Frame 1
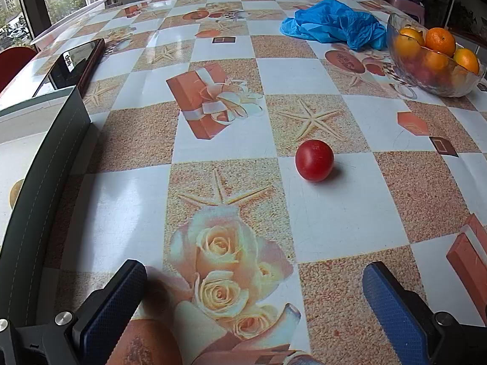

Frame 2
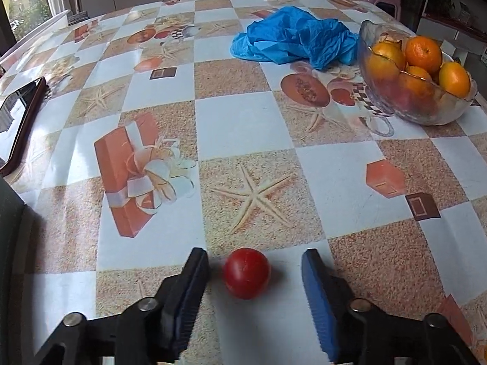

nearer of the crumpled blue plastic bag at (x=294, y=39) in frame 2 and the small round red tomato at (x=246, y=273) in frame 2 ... small round red tomato
